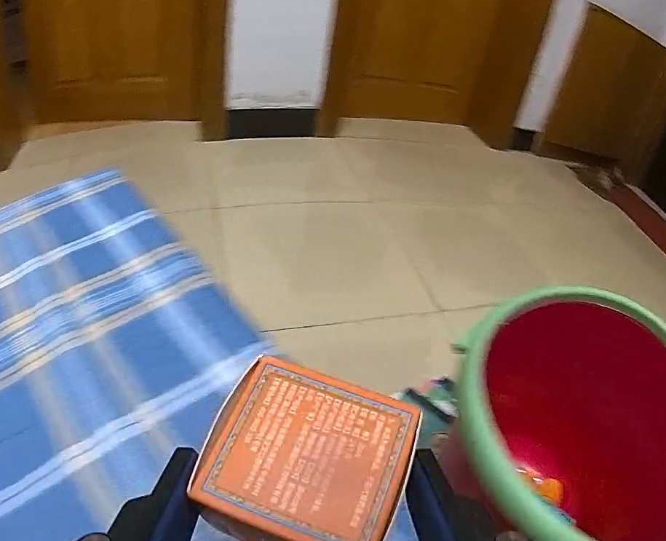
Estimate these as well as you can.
Looking at this photo, is the surface at (x=559, y=164) farther from the camera than the surface at (x=402, y=49)? Yes or no?

yes

Let me know the depth of the surface at (x=493, y=18). In m, please.

It's about 1.82 metres away.

Distance between the surface at (x=493, y=18) and the surface at (x=367, y=362) please
In m, please.

Roughly 1.82 metres.

Estimate the distance between the camera and the surface at (x=568, y=441). In m, please.

The surface at (x=568, y=441) sits about 0.43 metres away.

how about the surface at (x=442, y=117), is it farther than 3.1 metres from the camera
Yes or no?

no

What's the distance from my viewpoint to the surface at (x=367, y=362) (m)?

It's about 0.94 metres away.

how far is the surface at (x=466, y=186) from the surface at (x=402, y=49) in real life
In m, please.

My estimate is 0.72 metres.

